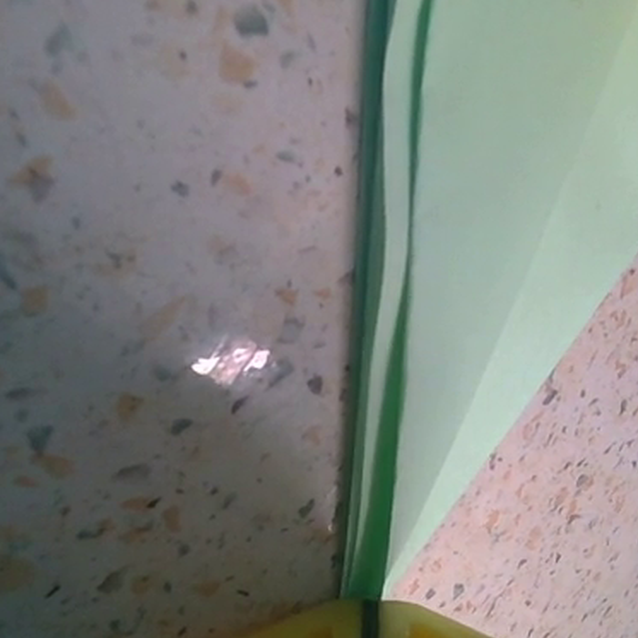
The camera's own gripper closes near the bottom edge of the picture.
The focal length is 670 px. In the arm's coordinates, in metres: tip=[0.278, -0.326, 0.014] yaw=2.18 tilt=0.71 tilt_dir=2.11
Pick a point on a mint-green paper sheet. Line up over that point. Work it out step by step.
Mint-green paper sheet: pixel (555, 110)
Where the gripper would land: (351, 616)
Offset right in the picture ≈ 0.032 m
Offset up in the picture ≈ 0.065 m
Picture right, in the arm's axes = (cos(yaw), sin(yaw)) = (cos(2.18), sin(2.18)) = (-0.572, 0.820)
Picture up, in the arm's axes = (-sin(yaw), cos(yaw)) = (-0.820, -0.572)
Move = offset right × picture right + offset up × picture up = 0.032 × (-0.572, 0.820) + 0.065 × (-0.820, -0.572) = (-0.072, -0.011) m
New position = tip + move = (0.278, -0.326) + (-0.072, -0.011) = (0.206, -0.337) m
Length of the move = √((-0.072)² + (-0.011)²) = 0.073 m
Lined up to begin with (within 0.02 m)? 0.073 ≥ 0.02, so no
